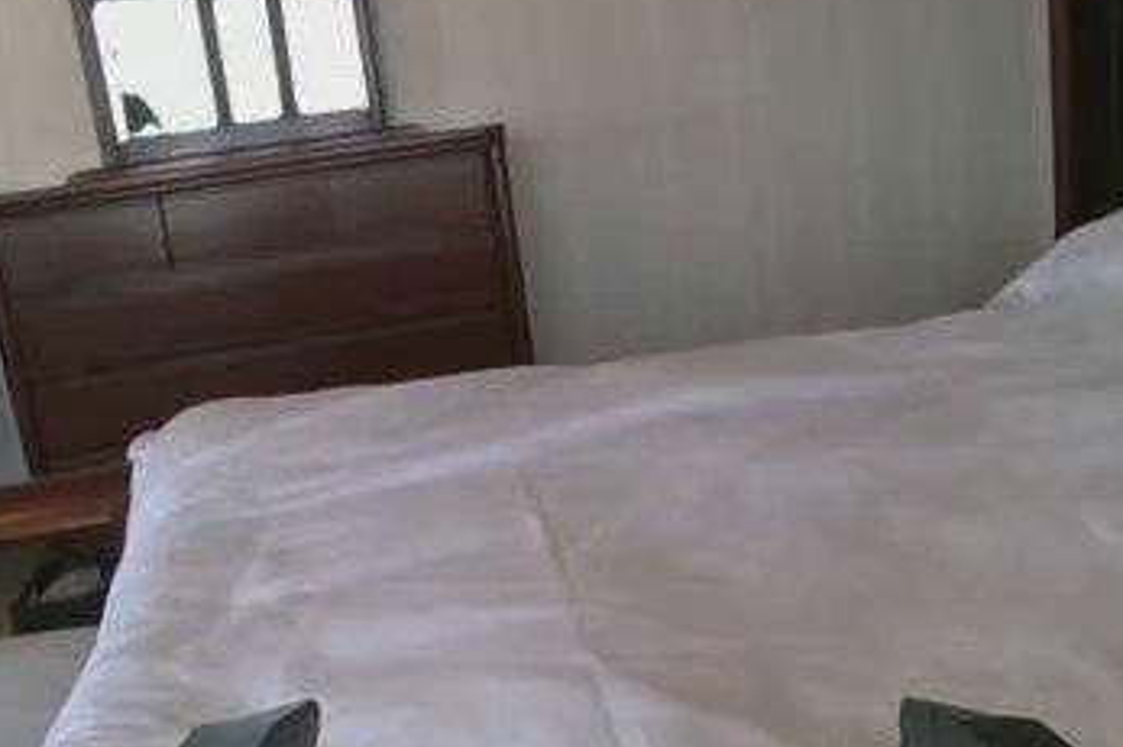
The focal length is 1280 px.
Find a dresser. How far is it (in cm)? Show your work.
Pixel: (160, 289)
Endpoints: (2, 339), (512, 232)
Apparent size = sqrt((512 - 2)^2 + (339 - 232)^2) = 521 px
True size ≈ 113.0 cm
Distance = focal length * true size / apparent size = 1280 * 113.0 / 521 = 277.6 cm
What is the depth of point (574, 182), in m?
3.33
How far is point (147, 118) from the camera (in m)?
3.10
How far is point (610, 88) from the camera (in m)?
3.29
